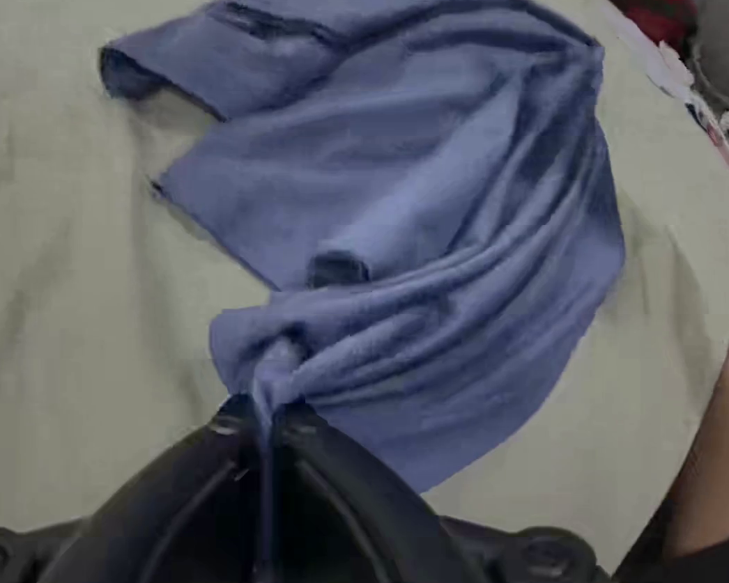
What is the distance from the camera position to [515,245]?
186 mm

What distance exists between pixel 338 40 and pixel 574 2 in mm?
590

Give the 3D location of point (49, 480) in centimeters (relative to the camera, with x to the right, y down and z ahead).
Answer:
(-10.6, 7.6, 10.3)

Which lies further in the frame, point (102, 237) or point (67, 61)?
point (67, 61)

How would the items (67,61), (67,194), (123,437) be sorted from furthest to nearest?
(67,61) → (67,194) → (123,437)

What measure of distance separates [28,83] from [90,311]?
15.9 cm

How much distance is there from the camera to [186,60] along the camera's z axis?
0.531 ft

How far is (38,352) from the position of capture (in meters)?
0.116

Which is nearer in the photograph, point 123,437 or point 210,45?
point 123,437

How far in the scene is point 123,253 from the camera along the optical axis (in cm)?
14.2

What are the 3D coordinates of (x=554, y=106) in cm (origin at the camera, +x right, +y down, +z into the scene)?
(13.4, -11.4, 23.2)

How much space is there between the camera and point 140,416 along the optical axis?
125mm

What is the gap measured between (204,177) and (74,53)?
145 millimetres

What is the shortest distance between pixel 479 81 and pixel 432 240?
0.117m

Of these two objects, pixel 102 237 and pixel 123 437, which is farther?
pixel 102 237

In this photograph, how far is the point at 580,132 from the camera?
24.0 cm

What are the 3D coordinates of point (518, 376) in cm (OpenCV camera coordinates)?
(7.2, 4.0, 17.7)

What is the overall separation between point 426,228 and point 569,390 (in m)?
0.120

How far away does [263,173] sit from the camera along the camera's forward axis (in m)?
0.161

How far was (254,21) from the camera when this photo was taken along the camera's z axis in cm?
17.6

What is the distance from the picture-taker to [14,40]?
0.509 ft

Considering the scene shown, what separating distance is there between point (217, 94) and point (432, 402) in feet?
0.560

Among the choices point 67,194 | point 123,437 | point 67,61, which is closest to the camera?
point 123,437
